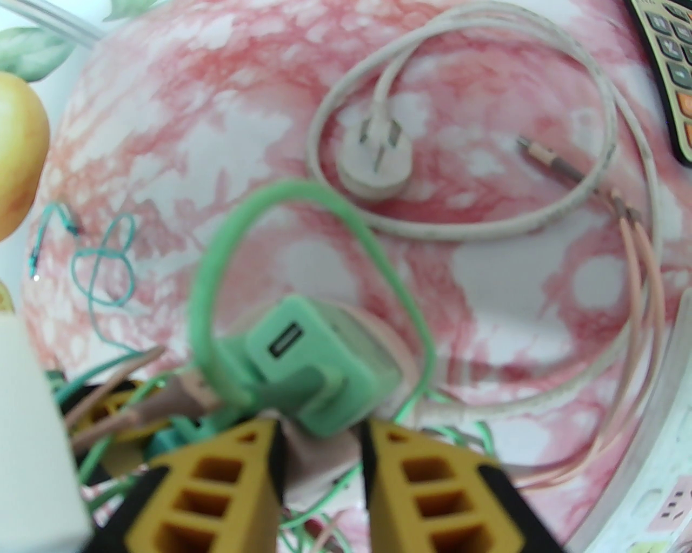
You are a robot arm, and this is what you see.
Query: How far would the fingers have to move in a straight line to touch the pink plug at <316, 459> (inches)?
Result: 0.6
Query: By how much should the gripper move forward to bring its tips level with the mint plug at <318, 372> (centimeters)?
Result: 1.3
